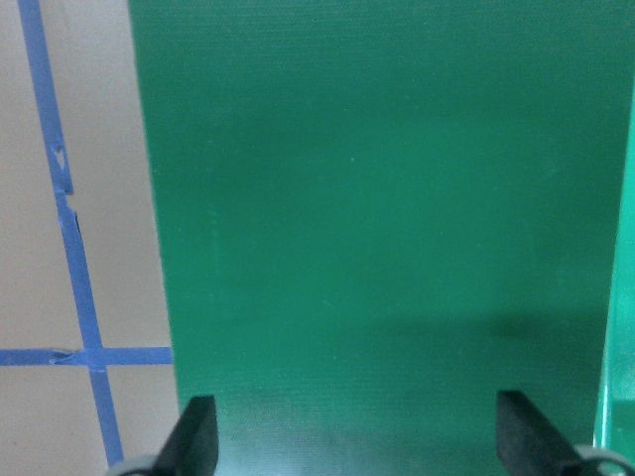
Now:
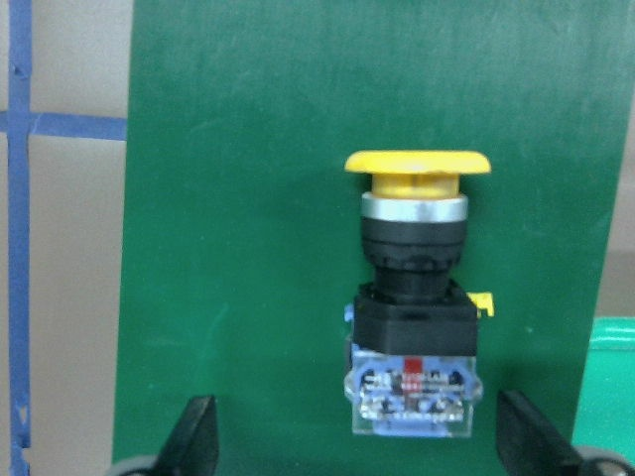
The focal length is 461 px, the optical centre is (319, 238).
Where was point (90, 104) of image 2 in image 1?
out of view
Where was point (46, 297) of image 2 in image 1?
[60, 27]
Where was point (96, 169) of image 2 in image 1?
out of view
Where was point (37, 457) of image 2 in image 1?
[82, 205]
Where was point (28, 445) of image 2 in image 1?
[71, 194]
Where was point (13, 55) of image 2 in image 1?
out of view
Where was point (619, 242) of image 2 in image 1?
out of view
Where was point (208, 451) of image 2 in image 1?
on the gripper
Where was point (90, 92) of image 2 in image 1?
out of view
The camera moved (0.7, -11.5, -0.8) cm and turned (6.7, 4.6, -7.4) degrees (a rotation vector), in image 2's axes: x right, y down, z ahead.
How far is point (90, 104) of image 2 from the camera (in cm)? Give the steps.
In image 1: out of view, so can't triangulate
Estimated depth ≈ 20.5 cm
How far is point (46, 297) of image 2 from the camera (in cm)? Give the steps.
In image 1: (60, 27)
Lens distortion: small
Corrected for the turn = (60, 27) rotated by (-6.7, -4.6, 7.4) degrees = (50, 48)
Shift in y = 48 − 297 = -249 px
Pixels from centre = 48 − 238 = -190 px
Depth = (focal length × move down − pixels from centre × move ahead) ÷ shift = (461 × (-11.5) − (-190) × (-0.8)) ÷ (-249) = (-5301.5 − 152) ÷ (-249) = -5453.5 ÷ (-249) = 21.9 cm
